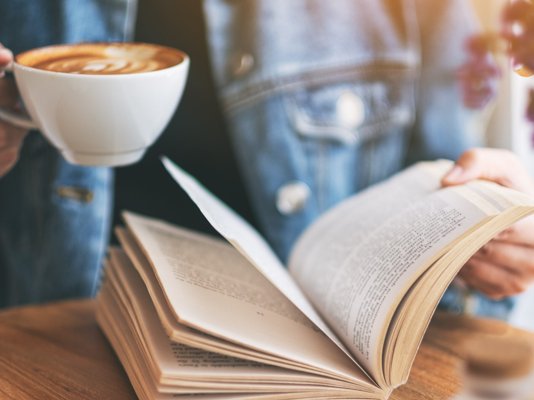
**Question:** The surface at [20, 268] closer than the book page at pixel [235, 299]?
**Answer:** No

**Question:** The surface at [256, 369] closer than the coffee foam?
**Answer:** Yes

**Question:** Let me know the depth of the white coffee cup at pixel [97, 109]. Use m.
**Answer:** 0.420 meters

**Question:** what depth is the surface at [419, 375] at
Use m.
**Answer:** 0.435 meters

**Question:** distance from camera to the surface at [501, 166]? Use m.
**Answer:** 0.452 meters

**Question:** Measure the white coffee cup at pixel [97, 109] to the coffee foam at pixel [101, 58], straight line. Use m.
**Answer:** 0.055 meters

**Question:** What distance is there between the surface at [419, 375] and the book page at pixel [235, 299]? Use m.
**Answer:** 0.110 meters

